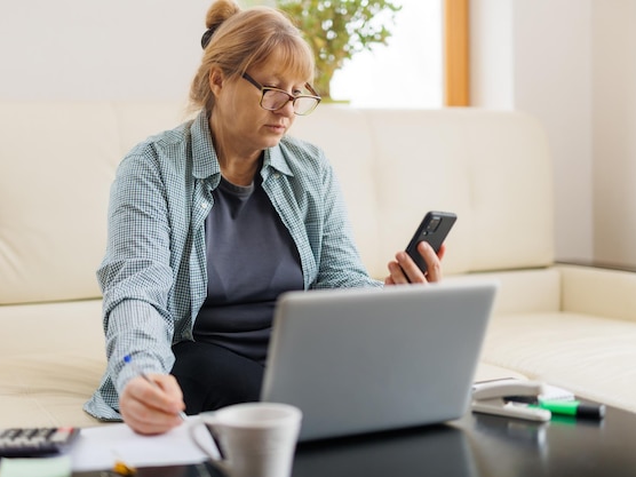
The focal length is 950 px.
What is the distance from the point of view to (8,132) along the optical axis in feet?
7.22

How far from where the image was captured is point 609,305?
8.89ft

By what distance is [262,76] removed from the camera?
1.73 metres

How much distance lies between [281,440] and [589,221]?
2823mm

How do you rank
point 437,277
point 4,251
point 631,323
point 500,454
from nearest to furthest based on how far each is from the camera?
1. point 500,454
2. point 437,277
3. point 4,251
4. point 631,323

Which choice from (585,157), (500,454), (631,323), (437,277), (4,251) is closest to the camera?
(500,454)

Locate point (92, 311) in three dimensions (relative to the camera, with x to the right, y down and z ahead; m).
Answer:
(-0.53, 0.17, 2.23)

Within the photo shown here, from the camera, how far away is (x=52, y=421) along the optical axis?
162cm

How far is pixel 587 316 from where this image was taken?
2718 millimetres

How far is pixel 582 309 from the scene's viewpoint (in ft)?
9.22

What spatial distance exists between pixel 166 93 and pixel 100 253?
0.74m

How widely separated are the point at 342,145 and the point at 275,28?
835 millimetres

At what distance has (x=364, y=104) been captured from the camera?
3374 mm

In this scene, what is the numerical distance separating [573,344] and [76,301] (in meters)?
1.18

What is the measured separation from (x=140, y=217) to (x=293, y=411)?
791 millimetres

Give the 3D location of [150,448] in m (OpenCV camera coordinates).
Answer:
(-0.19, 0.24, 1.09)

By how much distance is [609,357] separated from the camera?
82.5 inches

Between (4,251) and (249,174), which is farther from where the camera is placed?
(4,251)

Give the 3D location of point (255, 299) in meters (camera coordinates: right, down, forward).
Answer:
(-0.11, 0.11, 1.75)

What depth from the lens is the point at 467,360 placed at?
113 centimetres

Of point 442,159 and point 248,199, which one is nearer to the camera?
point 248,199

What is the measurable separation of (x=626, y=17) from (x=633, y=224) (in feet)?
2.32
